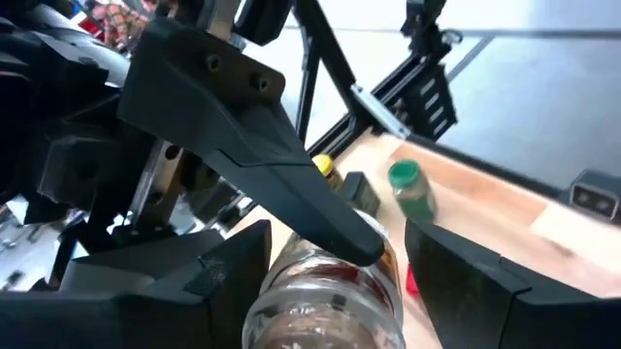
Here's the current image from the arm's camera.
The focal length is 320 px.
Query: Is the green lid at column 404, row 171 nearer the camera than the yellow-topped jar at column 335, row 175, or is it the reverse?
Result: green lid
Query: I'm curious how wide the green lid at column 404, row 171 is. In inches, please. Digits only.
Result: 1.6
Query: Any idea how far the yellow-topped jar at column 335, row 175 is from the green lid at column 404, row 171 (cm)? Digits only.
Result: 14.1
